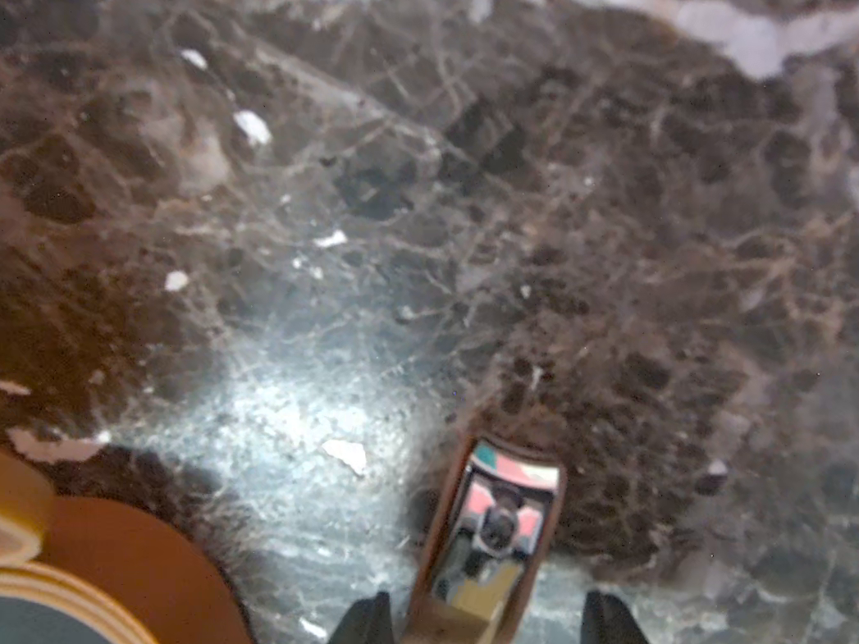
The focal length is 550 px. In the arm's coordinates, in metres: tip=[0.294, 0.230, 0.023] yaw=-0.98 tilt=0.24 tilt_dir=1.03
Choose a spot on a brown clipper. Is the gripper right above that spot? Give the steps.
Brown clipper: at (495, 529)
Where the gripper would land: (489, 603)
Offset right in the image ≈ 0.001 m
Offset up in the image ≈ 0.014 m
Image right, in the arm's axes = (cos(yaw), sin(yaw)) = (cos(-0.98), sin(-0.98)) = (0.557, -0.830)
Image up, in the arm's axes = (-sin(yaw), cos(yaw)) = (0.830, 0.557)
Move = offset right × image right + offset up × image up = 0.001 × (0.557, -0.830) + 0.014 × (0.830, 0.557) = (0.012, 0.007) m
Goal = tip + move = (0.294, 0.230) + (0.012, 0.007) = (0.306, 0.237) m
Length of the move = √(0.012² + 0.007²) = 0.014 m
Lined up (within 0.02 m)? 0.014 < 0.02, so yes
